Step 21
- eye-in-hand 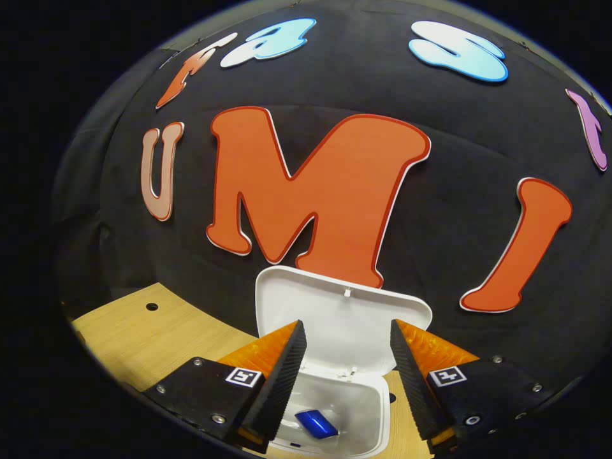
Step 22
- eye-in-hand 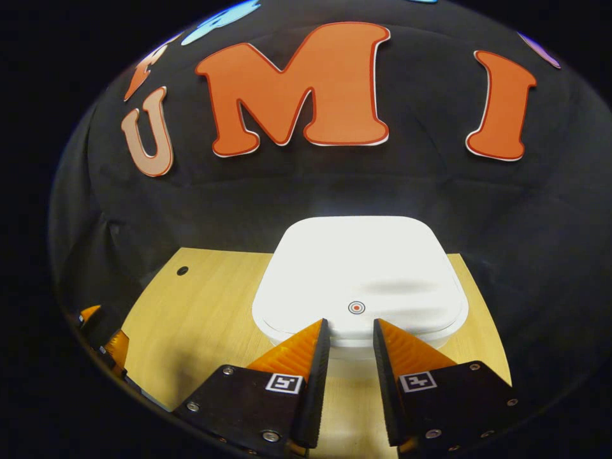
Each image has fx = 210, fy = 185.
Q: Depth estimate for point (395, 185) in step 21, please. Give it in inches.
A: 9.1 inches
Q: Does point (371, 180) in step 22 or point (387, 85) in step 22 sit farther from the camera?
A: point (371, 180) in step 22
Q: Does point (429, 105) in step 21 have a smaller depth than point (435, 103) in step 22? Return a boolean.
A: true
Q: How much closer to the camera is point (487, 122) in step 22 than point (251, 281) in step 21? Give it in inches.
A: 7.8 inches
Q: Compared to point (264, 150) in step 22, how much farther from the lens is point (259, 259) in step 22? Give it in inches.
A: 10.7 inches
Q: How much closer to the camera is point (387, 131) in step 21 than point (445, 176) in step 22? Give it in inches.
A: 4.2 inches
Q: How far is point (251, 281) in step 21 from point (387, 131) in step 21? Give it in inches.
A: 15.0 inches
